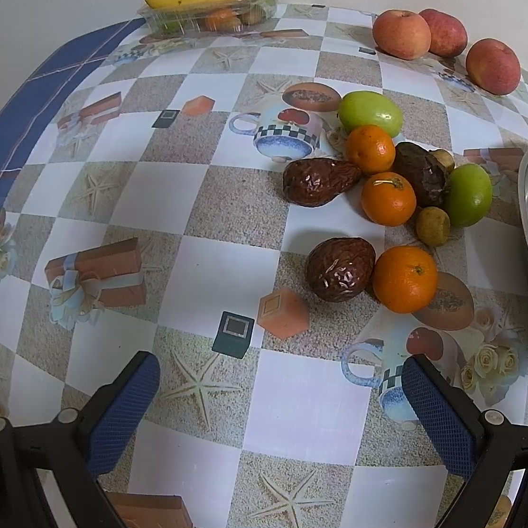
The true width of the wrinkled dark-brown fruit at (340,269) is 4 cm.
From the look of it, the desk at (198,200) is 19 cm from the camera.
The distance between the lens and the orange at (405,280) is 14 cm.
